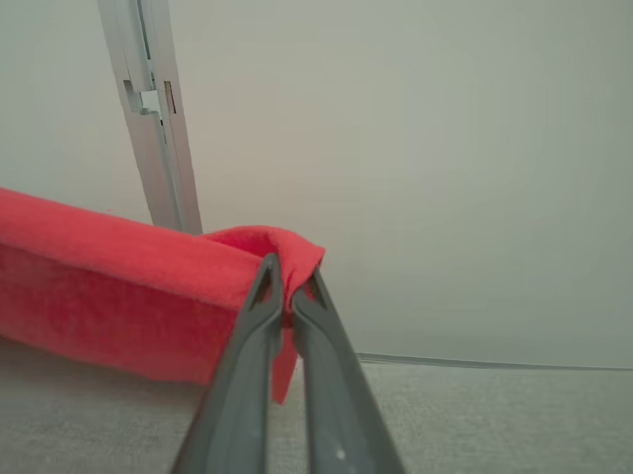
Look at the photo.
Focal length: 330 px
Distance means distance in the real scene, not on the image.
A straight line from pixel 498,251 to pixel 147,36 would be 0.49 meters long.
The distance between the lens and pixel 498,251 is 0.44 meters.
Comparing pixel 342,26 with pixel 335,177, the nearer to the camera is pixel 342,26.
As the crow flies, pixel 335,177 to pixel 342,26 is 0.16 meters.
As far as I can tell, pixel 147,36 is 0.33 meters from the camera.
